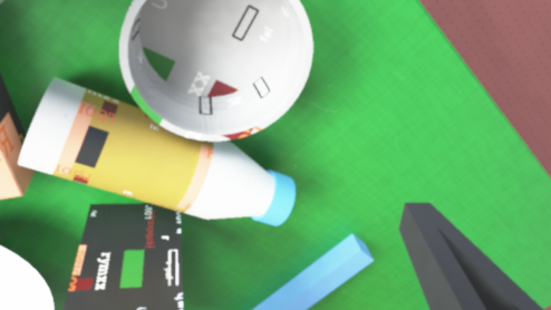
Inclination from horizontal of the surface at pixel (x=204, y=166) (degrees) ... 43
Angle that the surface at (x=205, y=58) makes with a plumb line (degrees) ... 90
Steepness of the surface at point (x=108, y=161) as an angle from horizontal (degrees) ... 13
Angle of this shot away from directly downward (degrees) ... 36
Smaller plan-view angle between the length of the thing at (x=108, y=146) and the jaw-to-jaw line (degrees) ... 29
